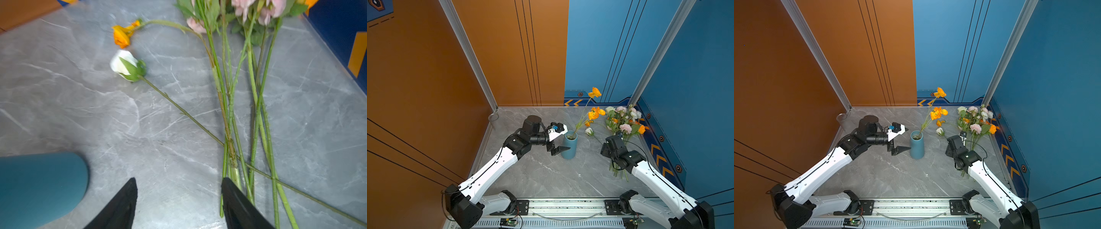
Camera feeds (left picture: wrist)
| gripper translation to the single white rosebud near (125, 64) (millimetres; positive means right and up and forward) | [-97, +52, +192] |
